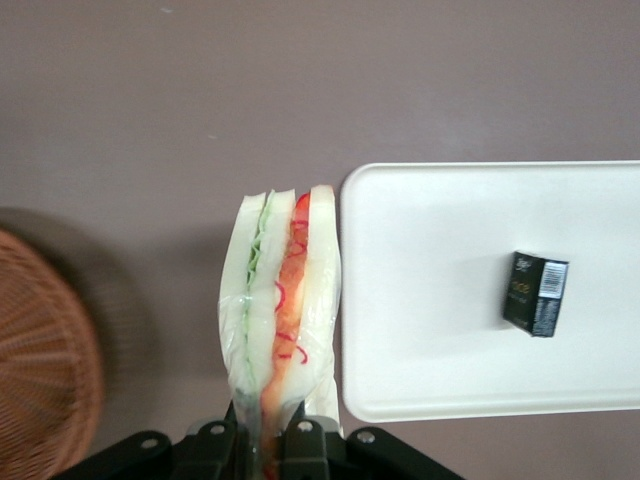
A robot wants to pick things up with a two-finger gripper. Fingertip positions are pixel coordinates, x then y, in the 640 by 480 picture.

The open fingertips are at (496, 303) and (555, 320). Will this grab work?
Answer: Yes

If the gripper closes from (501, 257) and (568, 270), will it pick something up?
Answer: Yes

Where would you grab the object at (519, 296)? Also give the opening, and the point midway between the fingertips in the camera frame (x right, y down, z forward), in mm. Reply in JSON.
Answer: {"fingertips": [[515, 333], [545, 249]], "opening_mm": 86, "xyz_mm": [200, 45, 372]}

